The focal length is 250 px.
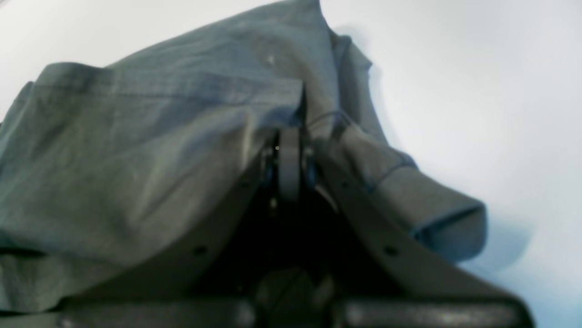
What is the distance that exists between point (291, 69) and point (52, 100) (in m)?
0.16

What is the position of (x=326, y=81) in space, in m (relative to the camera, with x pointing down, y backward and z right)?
(-0.050, -0.150, 0.021)

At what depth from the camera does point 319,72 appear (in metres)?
0.15

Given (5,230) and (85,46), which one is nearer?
(5,230)

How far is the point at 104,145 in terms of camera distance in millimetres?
162

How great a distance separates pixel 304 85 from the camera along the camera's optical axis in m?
0.15

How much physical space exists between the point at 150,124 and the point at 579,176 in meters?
0.27

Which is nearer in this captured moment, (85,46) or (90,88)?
(90,88)

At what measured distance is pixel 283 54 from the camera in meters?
0.16

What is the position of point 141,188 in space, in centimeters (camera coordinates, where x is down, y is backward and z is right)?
(1.5, -15.0, -9.1)

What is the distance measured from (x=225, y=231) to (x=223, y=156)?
8.5 centimetres

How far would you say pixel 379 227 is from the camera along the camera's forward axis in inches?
2.62

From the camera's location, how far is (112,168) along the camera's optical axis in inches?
6.19

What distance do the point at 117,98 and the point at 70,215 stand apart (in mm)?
79

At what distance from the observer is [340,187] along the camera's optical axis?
0.08 metres

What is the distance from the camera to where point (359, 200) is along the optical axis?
78 mm
